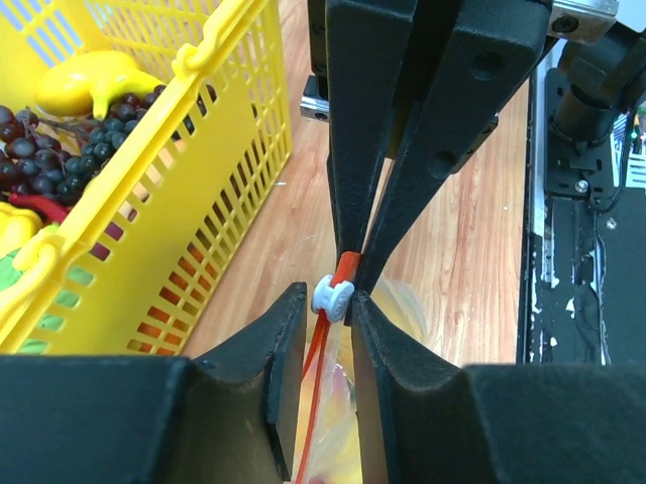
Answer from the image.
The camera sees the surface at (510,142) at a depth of 19.1 inches.
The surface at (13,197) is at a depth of 15.5 inches.
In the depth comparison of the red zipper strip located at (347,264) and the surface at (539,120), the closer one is the red zipper strip located at (347,264).
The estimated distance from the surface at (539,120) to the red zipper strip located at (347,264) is 18.1 inches.
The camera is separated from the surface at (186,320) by 15.4 inches.
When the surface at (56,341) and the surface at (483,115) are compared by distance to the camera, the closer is the surface at (483,115).
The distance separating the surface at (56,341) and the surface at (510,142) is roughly 19.7 inches.
